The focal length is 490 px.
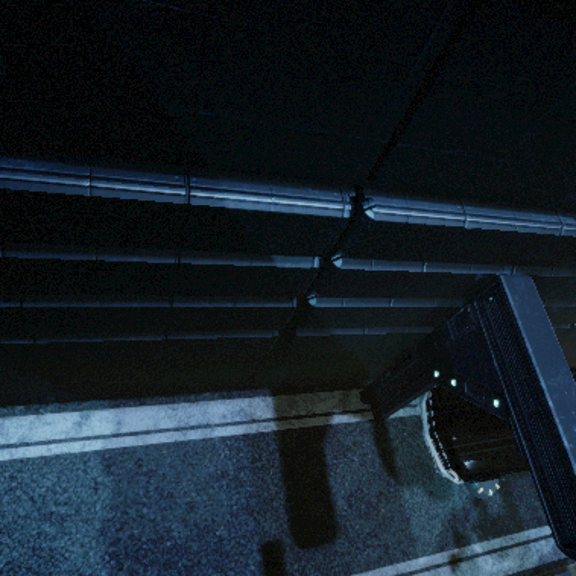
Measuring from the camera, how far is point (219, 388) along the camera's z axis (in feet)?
31.0

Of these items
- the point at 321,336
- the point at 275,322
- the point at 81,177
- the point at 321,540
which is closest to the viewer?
the point at 81,177

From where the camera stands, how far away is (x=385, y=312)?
703 centimetres

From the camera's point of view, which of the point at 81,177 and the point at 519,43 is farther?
the point at 81,177

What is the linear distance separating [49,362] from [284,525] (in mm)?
4910

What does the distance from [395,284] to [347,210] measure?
1.82 meters

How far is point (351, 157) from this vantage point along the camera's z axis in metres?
4.47

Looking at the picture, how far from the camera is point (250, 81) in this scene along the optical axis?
145 inches

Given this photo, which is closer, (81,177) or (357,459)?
(81,177)

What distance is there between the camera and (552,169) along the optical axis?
4.98 m

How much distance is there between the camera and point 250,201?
4.58 meters

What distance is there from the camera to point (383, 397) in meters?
9.84

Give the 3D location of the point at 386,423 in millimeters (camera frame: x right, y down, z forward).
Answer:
(2186, 2963, 10271)

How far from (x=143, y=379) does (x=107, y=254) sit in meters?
3.98

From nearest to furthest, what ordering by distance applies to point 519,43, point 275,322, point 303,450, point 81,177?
point 519,43
point 81,177
point 275,322
point 303,450

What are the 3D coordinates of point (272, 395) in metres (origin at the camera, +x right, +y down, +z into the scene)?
(-0.27, 2.22, 9.93)

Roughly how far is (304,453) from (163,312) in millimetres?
4882

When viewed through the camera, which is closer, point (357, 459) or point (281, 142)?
point (281, 142)

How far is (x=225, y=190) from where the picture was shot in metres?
4.51

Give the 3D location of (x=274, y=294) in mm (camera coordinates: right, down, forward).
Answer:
(-137, 88, 6064)

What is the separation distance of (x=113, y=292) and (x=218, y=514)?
4990 millimetres

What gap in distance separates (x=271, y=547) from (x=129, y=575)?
2.29 meters

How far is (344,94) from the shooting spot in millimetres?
3871
